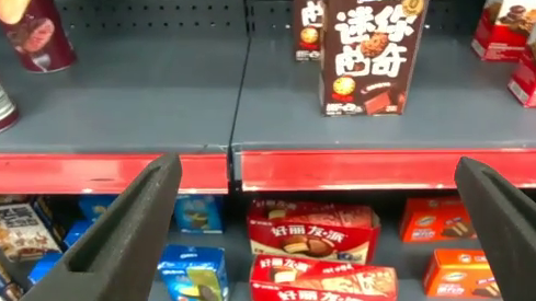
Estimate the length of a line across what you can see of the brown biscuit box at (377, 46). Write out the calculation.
True span ≈ 9.5 cm
Edges: (322, 45), (416, 48)
Apparent span = √((416 - 322)² + (48 - 45)²) = 94 px
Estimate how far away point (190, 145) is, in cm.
36.1
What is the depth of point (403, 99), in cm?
38.8
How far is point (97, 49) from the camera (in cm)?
52.2
